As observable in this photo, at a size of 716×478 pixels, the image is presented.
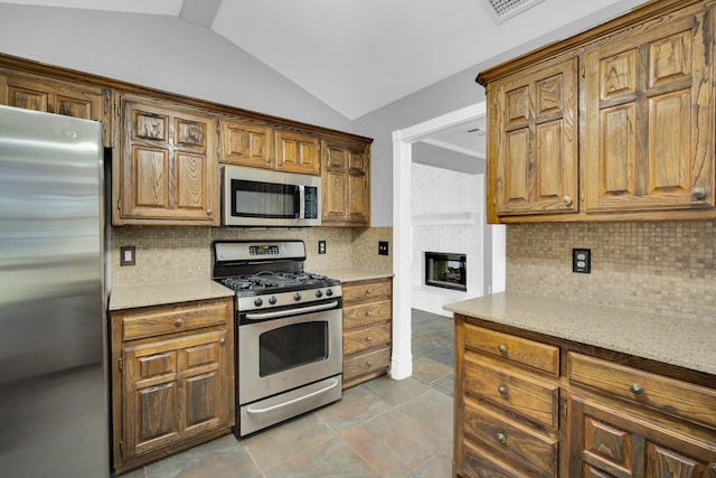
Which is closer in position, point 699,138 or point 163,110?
point 699,138

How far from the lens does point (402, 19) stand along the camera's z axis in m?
2.22

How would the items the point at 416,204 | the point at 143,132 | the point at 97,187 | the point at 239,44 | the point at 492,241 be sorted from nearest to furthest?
the point at 97,187 < the point at 143,132 < the point at 239,44 < the point at 492,241 < the point at 416,204

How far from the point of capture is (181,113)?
7.28 ft

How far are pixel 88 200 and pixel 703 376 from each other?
2.38 meters

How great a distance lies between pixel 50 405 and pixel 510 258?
2.46 metres

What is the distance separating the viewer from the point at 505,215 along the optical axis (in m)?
1.84

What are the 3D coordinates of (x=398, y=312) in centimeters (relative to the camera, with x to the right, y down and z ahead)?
(37, 66, 302)

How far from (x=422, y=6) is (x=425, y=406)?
2.75 m

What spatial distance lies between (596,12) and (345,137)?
1858 millimetres

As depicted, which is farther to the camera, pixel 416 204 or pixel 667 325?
pixel 416 204

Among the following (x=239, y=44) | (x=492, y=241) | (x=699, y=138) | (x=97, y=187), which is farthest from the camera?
(x=492, y=241)

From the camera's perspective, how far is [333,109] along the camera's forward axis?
3320mm

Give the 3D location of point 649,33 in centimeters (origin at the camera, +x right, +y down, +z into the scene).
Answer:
(117, -83, 135)

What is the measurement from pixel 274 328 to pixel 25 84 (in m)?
1.92

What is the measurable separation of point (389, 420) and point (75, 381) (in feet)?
5.99

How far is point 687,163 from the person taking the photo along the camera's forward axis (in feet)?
4.18

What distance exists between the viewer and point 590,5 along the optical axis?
176 cm

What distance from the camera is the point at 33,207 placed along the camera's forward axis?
1353 millimetres

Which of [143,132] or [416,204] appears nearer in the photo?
[143,132]

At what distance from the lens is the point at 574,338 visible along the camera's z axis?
1296 millimetres

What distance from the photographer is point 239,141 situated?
2449mm

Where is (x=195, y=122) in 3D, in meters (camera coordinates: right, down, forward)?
(-1.10, -0.79, 2.27)
